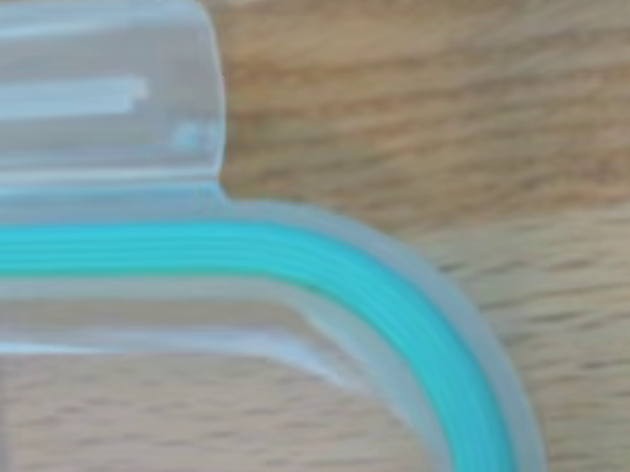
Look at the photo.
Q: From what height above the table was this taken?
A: 15.3 centimeters.
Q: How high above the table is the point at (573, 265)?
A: 0.0 centimeters.
